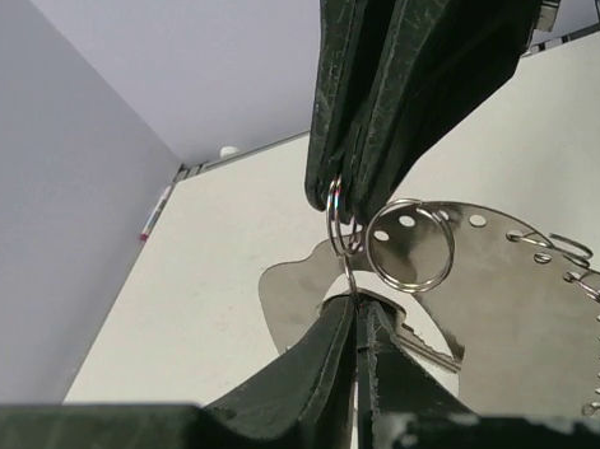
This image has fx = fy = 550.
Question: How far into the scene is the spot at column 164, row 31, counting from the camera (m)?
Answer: ~0.87 m

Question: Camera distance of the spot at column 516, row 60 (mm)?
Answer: ~163 mm

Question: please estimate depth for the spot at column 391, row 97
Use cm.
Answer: ~13 cm

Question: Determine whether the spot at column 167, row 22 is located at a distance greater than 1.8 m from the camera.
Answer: no

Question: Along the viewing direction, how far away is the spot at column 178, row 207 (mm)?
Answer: ~927 mm

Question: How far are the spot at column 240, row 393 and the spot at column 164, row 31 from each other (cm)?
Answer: ~87 cm

